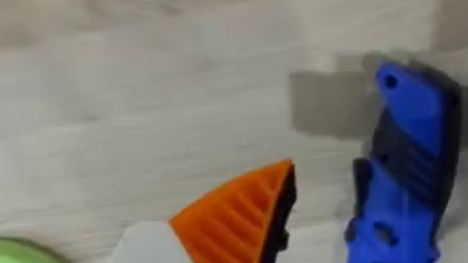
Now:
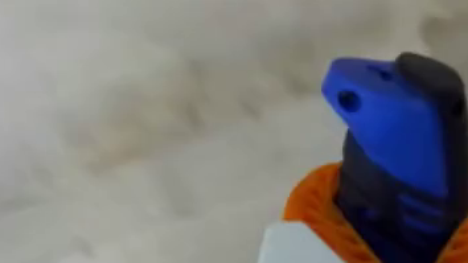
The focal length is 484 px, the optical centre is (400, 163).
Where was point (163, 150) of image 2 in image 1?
[55, 39]
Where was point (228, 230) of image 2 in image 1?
[140, 143]
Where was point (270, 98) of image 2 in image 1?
out of view
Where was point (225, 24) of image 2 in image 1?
out of view
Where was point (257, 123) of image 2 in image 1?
[176, 21]
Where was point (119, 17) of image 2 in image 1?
out of view
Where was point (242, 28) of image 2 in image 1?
out of view
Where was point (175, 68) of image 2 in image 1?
out of view
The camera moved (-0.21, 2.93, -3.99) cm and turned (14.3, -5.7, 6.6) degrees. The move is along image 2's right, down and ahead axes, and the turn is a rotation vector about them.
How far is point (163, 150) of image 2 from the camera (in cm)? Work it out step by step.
In image 1: (55, 39)
Lens distortion: small
With the camera's turn undone = (55, 39) rotated by (-14.3, 5.7, -6.6) degrees = (125, 200)
Shift in y = 200 − 150 = 50 px
Pixels from centre = 200 − 163 = 37 px
Depth = (focal length × move down − pixels from centre × move ahead) / shift = (484 × 2.93 − 37 × (-3.99)) / 50 = (1418.12 − (-147.63)) / 50 = 1565.75 / 50 = 31.3 cm
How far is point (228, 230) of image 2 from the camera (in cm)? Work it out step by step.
In image 1: (140, 143)
Lens distortion: small
With the camera's turn undone = (140, 143) rotated by (-14.3, 5.7, -6.6) degrees = (199, 290)
Shift in y = 290 − 230 = 60 px
Pixels from centre = 290 − 163 = 127 px
Depth = (focal length × move down − pixels from centre × move ahead) / shift = (484 × 2.93 − 127 × (-3.99)) / 60 = (1418.12 − (-506.73)) / 60 = 1924.85 / 60 = 32.1 cm
